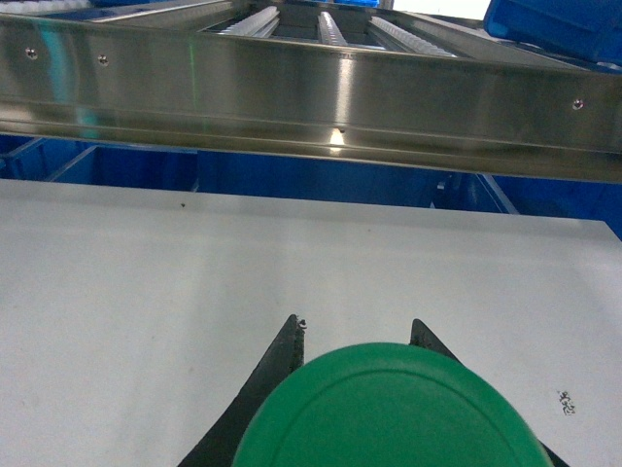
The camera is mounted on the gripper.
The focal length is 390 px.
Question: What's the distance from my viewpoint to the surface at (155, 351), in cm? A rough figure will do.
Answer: 30

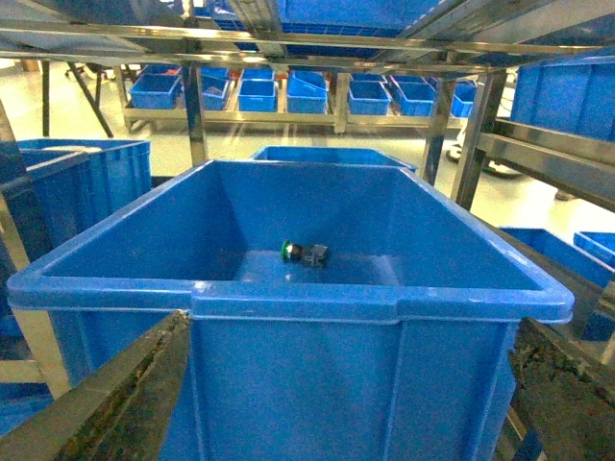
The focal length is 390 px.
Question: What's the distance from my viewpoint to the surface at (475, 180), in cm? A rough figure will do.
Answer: 104

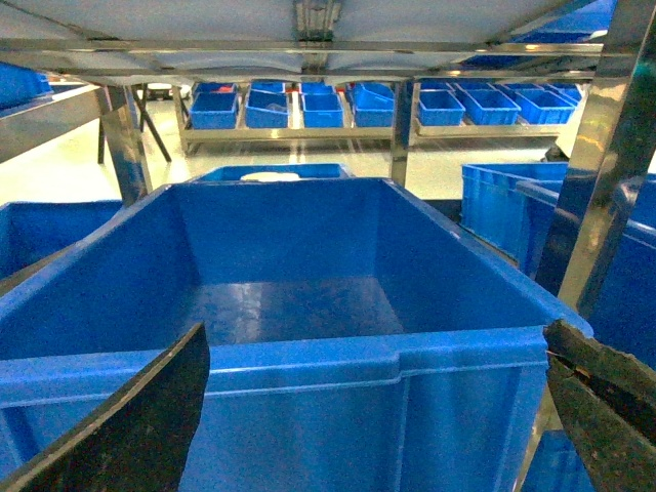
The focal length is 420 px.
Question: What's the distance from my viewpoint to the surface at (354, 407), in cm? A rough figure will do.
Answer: 22

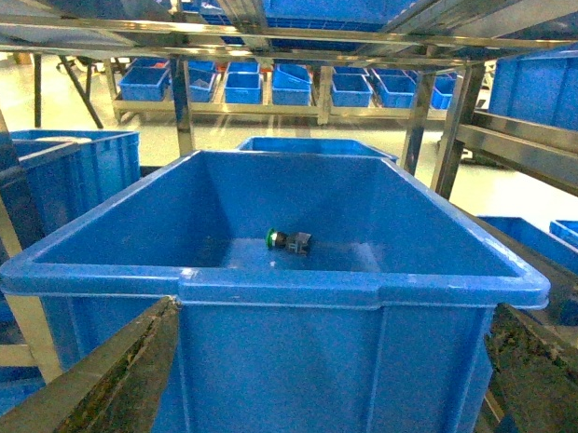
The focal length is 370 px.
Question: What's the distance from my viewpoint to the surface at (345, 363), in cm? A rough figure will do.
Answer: 25

